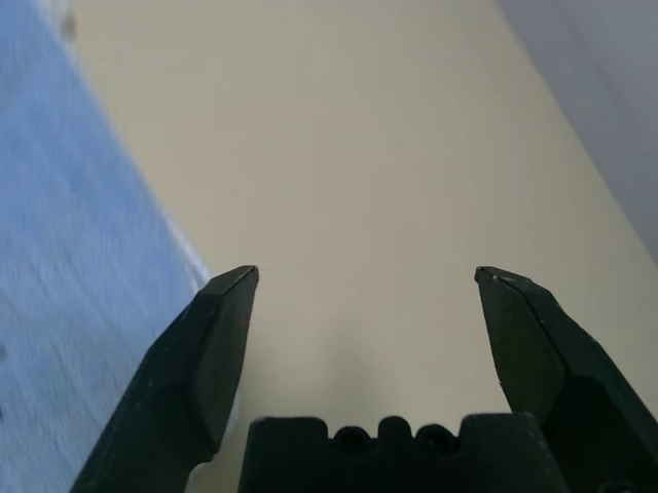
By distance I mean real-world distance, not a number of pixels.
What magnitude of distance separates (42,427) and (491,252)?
0.367m

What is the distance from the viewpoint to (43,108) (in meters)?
0.200

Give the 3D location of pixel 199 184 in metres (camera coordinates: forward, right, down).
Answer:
(0.244, -0.074, -0.038)

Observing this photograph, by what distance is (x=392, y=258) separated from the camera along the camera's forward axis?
0.321 metres

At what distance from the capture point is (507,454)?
0.204 feet

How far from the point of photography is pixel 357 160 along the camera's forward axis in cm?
33.4

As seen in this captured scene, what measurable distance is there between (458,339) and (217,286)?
0.889 feet

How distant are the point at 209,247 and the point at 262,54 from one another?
0.177 meters

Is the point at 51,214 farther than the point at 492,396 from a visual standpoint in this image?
No

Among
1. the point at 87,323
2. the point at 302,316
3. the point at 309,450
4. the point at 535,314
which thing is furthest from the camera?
the point at 302,316

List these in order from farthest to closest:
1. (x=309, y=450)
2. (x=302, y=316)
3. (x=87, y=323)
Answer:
(x=302, y=316) → (x=87, y=323) → (x=309, y=450)

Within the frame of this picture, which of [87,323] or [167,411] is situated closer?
[167,411]

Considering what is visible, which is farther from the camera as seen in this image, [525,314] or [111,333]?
[111,333]

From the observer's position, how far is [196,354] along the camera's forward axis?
0.080 metres

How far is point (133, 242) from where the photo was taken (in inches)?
8.03

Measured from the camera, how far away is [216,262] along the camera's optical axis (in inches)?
9.04

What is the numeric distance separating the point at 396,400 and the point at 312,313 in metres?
0.084

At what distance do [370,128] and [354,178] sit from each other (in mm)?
59

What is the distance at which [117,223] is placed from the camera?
0.667ft

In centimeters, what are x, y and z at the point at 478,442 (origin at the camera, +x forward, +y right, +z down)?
(6.4, 2.5, 3.1)

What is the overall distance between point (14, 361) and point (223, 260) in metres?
0.105

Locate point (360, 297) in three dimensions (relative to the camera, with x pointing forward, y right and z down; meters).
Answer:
(0.287, 0.026, 0.035)

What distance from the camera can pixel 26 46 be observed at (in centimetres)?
20.7
